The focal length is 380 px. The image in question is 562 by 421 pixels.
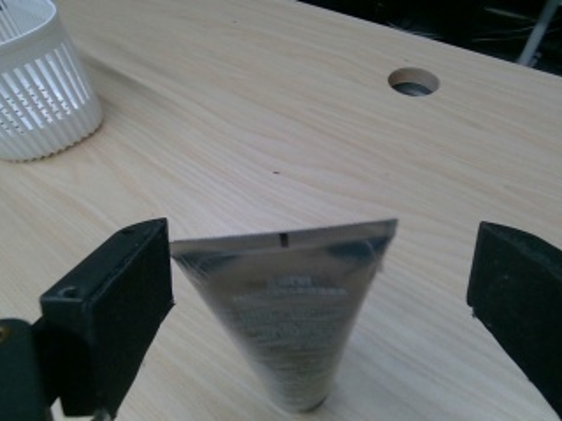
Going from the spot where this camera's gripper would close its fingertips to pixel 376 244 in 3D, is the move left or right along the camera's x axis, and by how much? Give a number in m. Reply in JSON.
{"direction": "right", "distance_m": 0.018}

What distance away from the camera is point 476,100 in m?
0.356

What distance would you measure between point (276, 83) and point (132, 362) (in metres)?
0.355

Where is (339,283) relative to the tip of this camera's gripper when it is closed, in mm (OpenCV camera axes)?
(8, 15, 2)

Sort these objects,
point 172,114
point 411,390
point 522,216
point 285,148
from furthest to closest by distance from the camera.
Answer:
1. point 172,114
2. point 285,148
3. point 522,216
4. point 411,390

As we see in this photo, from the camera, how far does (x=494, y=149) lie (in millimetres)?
315

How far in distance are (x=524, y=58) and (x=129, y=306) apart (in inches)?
70.78

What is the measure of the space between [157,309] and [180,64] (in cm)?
39.4

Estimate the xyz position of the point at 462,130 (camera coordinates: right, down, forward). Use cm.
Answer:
(15.8, -7.0, 33.1)

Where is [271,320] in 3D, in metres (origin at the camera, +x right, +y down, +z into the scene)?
(-0.003, 0.035, 0.122)

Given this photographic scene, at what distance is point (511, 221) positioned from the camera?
0.885 ft

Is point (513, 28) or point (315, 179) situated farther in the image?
point (513, 28)

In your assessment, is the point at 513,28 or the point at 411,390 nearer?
the point at 411,390

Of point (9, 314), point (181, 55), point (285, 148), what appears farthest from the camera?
point (181, 55)

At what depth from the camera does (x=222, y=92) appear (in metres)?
0.387

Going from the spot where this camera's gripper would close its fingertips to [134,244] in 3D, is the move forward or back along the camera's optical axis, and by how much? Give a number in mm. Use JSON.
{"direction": "back", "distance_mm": 31}

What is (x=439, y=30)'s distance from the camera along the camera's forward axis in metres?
1.732

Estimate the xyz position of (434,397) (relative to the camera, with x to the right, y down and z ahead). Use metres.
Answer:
(0.082, 0.100, 0.203)

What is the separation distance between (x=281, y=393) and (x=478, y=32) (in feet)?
6.385

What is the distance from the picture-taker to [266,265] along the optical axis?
0.343ft

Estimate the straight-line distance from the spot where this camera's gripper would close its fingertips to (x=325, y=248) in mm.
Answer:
9

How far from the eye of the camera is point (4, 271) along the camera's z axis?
0.270 meters

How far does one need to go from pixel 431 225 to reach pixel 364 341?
0.329ft

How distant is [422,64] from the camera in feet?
1.310

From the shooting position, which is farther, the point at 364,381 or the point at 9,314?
the point at 9,314

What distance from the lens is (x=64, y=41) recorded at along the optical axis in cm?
29.8

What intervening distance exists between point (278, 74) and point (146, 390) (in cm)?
31.6
